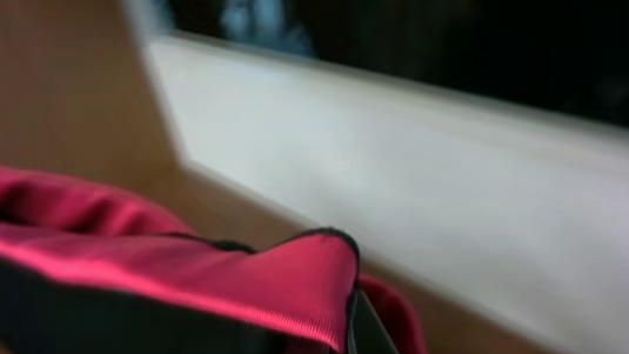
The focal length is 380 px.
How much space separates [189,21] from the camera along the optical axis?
35.44 inches

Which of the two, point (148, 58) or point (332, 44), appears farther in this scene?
point (148, 58)

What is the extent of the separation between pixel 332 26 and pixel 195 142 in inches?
24.40

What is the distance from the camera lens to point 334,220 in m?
0.867

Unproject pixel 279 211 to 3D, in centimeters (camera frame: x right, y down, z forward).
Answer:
(-8.6, 8.4, 94.9)

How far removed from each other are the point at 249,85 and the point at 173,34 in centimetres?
28.0

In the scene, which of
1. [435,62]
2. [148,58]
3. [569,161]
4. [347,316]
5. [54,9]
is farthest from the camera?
[148,58]

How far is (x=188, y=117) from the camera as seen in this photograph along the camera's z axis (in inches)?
41.88

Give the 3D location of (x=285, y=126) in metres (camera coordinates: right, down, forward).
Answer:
(-0.060, -0.105, 0.803)

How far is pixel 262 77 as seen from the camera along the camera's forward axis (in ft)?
2.511

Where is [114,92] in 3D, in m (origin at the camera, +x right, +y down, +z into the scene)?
(-0.493, -0.210, 0.970)

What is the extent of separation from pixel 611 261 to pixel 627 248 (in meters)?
0.032

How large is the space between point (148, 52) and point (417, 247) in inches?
32.00

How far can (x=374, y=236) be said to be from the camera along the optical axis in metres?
0.802

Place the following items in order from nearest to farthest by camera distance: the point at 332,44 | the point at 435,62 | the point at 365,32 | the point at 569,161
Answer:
the point at 569,161 < the point at 435,62 < the point at 365,32 < the point at 332,44

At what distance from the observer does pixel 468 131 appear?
52.7 centimetres

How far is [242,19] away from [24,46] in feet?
1.479

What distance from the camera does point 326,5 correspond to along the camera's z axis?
2.083 feet

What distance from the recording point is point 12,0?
77.1 cm

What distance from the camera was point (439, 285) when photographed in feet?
2.381

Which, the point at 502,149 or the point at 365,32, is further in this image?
the point at 365,32

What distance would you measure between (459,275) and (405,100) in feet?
1.144

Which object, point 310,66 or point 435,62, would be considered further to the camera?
point 310,66
